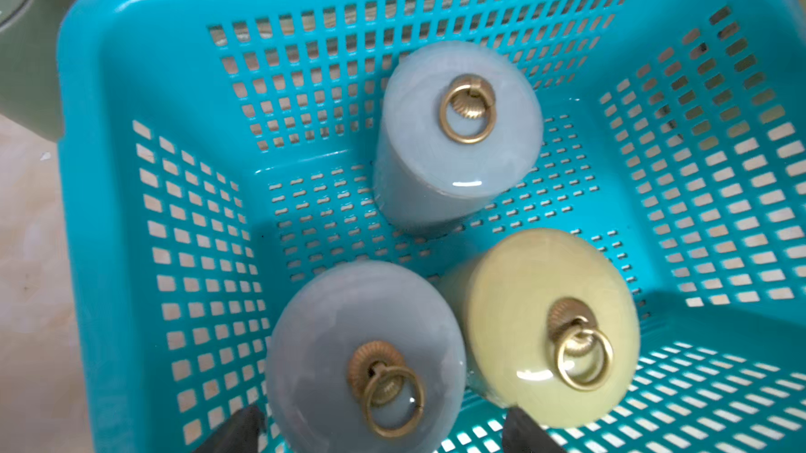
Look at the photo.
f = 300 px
Relative to the gripper, how far over to the left or right is the basket at [223, 87]?
left 81 millimetres
Along the approach vector, what's the offset from the TCP to the basket at [223, 87]?
119 millimetres
